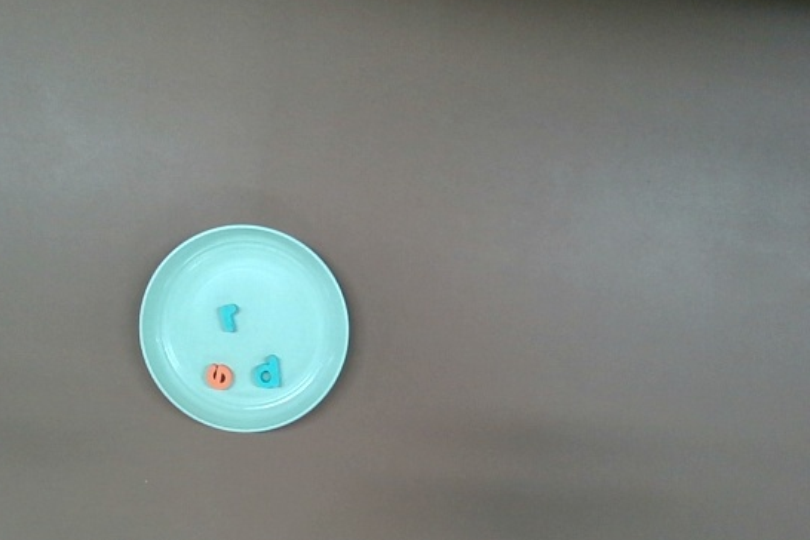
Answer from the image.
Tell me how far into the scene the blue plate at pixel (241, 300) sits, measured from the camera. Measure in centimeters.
56.1 centimeters
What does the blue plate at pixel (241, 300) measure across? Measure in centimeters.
19.8 centimeters
